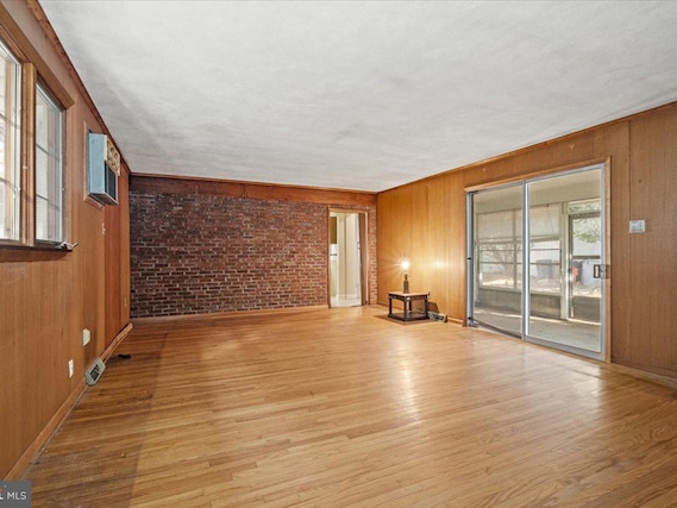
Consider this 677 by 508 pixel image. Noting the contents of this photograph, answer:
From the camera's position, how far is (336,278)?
9337mm

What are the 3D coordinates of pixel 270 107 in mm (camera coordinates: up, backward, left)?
(1365, -3390, 636)

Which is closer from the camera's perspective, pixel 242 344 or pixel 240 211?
pixel 242 344

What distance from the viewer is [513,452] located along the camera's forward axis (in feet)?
7.01

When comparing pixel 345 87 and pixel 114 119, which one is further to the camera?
pixel 114 119

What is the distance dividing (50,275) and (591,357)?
16.6ft

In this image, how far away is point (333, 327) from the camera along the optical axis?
5.73m

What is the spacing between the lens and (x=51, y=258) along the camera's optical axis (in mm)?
2376

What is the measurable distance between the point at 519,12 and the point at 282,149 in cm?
319

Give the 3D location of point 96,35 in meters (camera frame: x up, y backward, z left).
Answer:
(1.36, -2.23, 1.51)

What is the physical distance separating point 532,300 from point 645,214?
5.72 feet

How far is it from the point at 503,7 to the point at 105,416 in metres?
3.63

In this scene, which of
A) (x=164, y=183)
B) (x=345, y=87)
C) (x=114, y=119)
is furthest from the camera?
(x=164, y=183)

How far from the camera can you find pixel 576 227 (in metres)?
4.70

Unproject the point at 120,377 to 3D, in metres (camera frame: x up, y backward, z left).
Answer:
(-1.16, -3.36, 2.04)

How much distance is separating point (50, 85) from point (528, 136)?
4.53 metres

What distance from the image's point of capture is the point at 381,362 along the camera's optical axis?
12.8ft

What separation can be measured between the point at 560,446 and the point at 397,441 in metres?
0.96

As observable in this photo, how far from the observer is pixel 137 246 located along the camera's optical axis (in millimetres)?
6130

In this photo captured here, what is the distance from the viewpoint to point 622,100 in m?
3.29

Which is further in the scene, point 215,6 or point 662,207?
point 662,207

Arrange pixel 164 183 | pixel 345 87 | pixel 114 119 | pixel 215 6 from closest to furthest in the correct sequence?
pixel 215 6
pixel 345 87
pixel 114 119
pixel 164 183

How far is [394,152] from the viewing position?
4990 millimetres
